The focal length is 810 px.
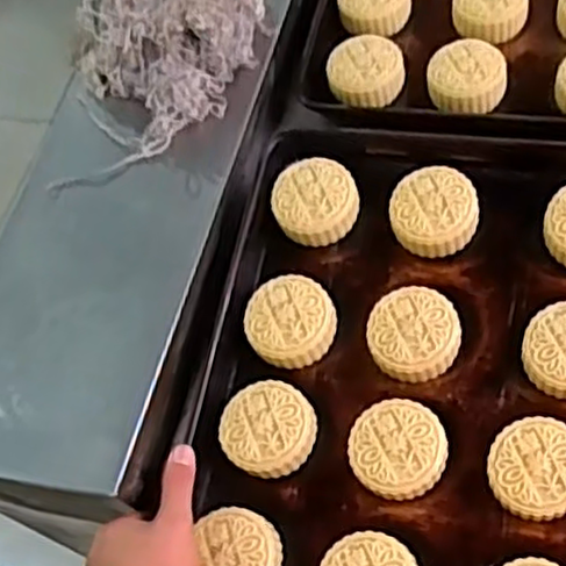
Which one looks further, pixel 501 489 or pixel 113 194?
pixel 113 194

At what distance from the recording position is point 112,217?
71.7 centimetres

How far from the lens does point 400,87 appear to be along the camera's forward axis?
29.23 inches

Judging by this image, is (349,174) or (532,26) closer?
(349,174)

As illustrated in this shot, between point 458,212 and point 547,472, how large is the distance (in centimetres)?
20.9

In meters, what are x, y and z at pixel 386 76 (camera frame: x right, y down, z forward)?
(0.093, -0.179, 0.731)

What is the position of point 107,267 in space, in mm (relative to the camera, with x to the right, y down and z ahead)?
(-140, -10, 700)

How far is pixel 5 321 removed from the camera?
2.226 ft

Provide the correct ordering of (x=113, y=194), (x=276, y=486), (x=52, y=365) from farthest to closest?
(x=113, y=194) > (x=52, y=365) > (x=276, y=486)

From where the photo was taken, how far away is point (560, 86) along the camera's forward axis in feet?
2.224

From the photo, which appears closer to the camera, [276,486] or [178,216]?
[276,486]

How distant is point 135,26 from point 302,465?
1.335 ft

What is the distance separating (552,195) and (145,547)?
15.08 inches

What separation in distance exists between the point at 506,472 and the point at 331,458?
0.132m

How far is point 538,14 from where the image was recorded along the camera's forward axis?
760 mm

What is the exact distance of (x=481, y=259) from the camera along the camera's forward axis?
0.622 meters

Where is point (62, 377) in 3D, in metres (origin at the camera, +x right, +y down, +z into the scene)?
(-0.165, 0.074, 0.643)

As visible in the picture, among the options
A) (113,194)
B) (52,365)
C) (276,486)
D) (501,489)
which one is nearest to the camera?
(501,489)

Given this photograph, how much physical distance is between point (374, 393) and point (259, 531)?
0.131 metres

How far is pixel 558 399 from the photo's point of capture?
55.3 centimetres

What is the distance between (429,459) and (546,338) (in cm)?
11.8

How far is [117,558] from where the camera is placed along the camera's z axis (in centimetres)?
53.1

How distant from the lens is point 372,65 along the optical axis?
0.731m
